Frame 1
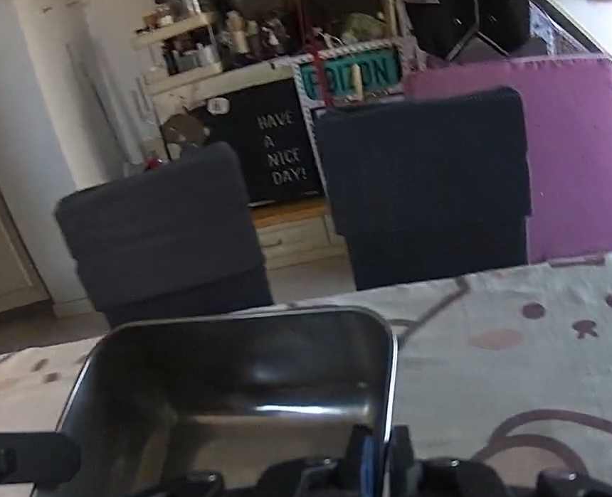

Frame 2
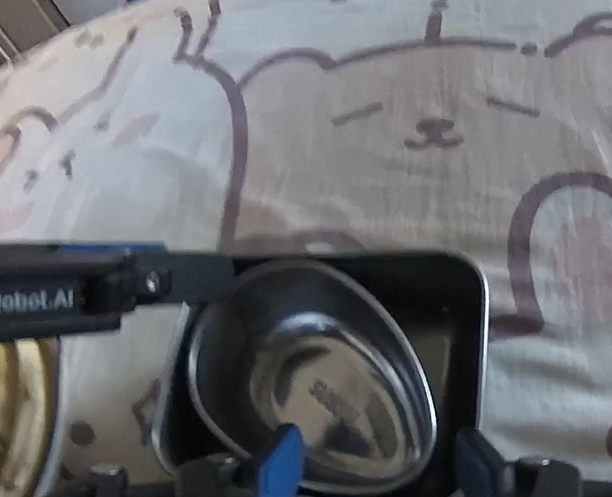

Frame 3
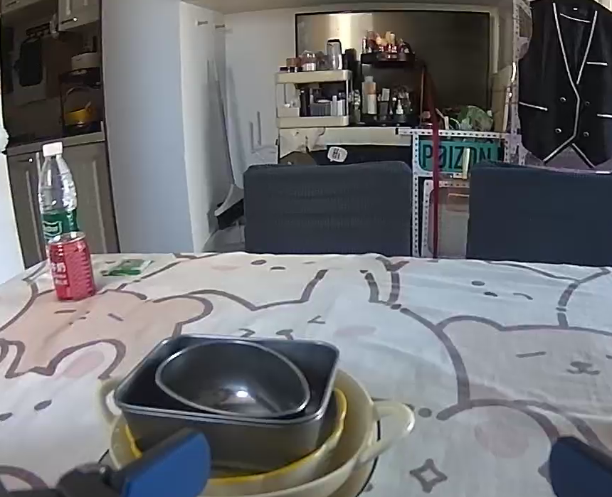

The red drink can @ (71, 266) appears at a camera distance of 733 mm.
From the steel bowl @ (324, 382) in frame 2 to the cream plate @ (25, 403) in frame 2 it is 159 mm.
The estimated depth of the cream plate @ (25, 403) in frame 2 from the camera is 238 mm.
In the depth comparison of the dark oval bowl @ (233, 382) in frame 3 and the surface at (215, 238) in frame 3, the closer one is the dark oval bowl @ (233, 382) in frame 3.
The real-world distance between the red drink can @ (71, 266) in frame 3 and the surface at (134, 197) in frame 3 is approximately 1885 mm.
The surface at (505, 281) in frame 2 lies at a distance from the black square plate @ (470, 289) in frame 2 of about 67 mm.
